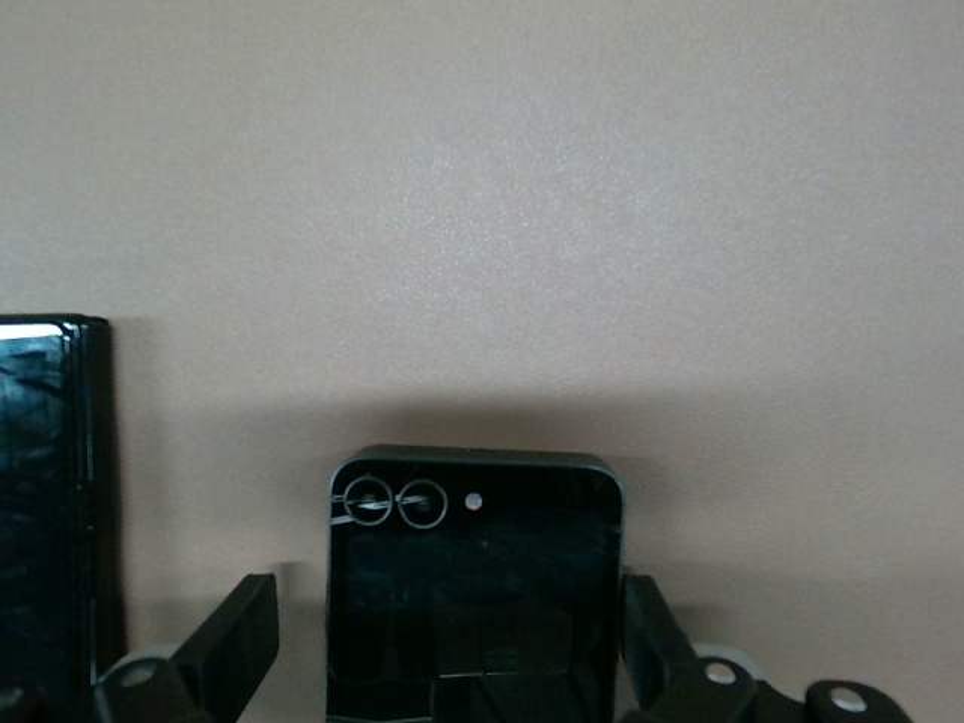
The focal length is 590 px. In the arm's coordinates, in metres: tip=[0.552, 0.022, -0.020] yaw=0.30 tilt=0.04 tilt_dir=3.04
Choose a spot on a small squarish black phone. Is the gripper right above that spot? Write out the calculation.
Small squarish black phone: at (473, 604)
Spot straight below the gripper: (450, 588)
Gap right in the picture ≈ 0.008 m
Gap up in the picture ≈ 0.008 m (measured in the arm's xy plane; from this camera angle, the point appears below the landing spot)
Picture right, in the arm's axes = (cos(yaw), sin(yaw)) = (cos(0.30), sin(0.30)) = (0.955, 0.296)
Picture up, in the arm's axes = (-sin(yaw), cos(yaw)) = (-0.296, 0.955)
Move = gap right × picture right + gap up × picture up = 0.008 × (0.955, 0.296) + 0.008 × (-0.296, 0.955) = (0.005, 0.010) m
New position = tip + move = (0.552, 0.022) + (0.005, 0.010) = (0.557, 0.032) m
Distance to move = √(0.005² + 0.010²) = 0.011 m
Lined up (within 0.02 m)? 0.011 < 0.02, so yes
